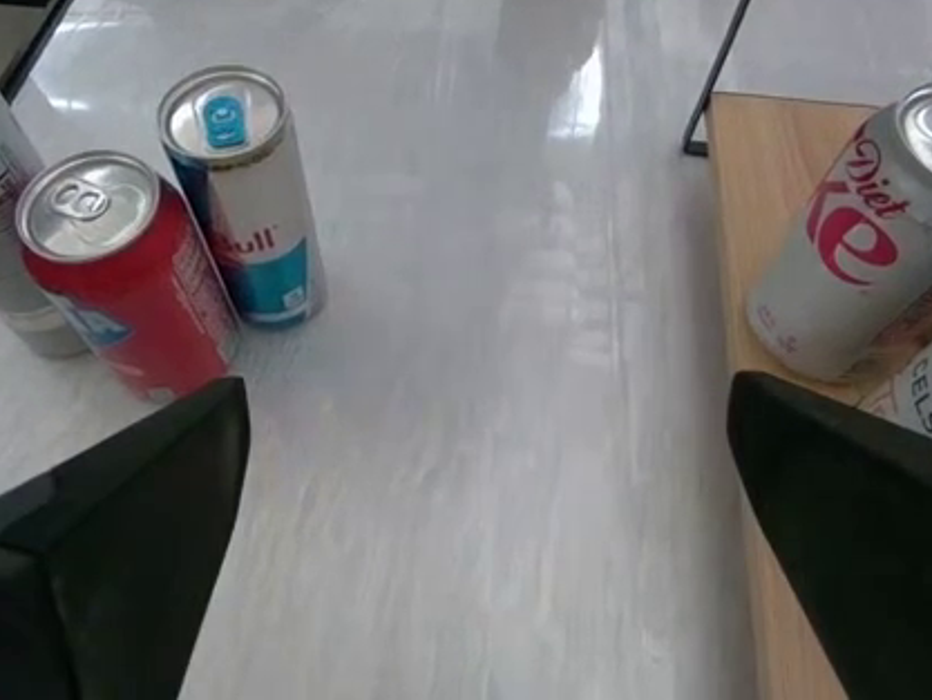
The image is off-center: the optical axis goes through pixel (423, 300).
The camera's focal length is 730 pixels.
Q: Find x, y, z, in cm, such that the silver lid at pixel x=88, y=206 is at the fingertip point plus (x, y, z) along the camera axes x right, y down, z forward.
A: (-13.4, -5.2, 16.0)
